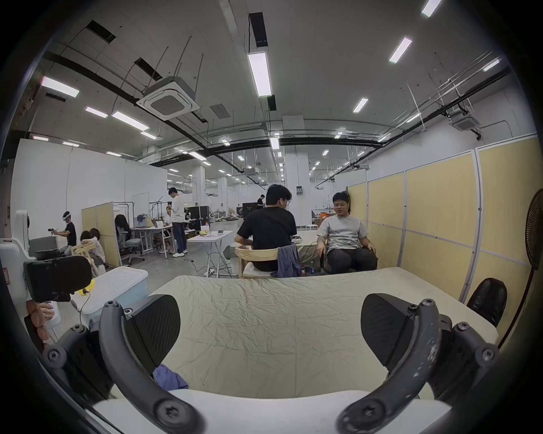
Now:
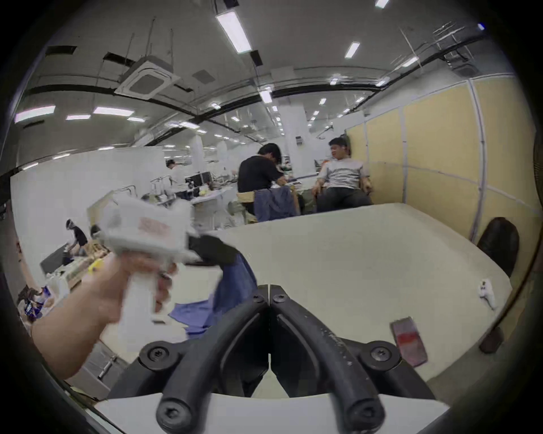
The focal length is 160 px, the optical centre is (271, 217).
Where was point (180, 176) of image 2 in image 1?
[180, 205]
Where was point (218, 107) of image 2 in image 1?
[228, 144]
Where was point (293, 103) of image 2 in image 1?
[299, 153]
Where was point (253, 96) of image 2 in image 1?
[263, 140]
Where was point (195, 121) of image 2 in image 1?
[203, 154]
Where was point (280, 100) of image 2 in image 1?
[287, 148]
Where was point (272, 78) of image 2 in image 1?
[283, 125]
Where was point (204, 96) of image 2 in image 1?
[217, 131]
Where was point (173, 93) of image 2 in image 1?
[189, 120]
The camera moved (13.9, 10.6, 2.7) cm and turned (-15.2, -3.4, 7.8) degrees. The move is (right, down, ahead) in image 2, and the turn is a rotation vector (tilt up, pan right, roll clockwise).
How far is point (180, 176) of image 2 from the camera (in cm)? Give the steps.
Match in image 1: (180, 205)
Lens distortion: too large to triangulate
Depth by eye ~ 333.5 cm
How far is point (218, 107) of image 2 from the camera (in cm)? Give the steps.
Match in image 1: (228, 144)
Lens distortion: too large to triangulate
Depth by eye ~ 537.9 cm
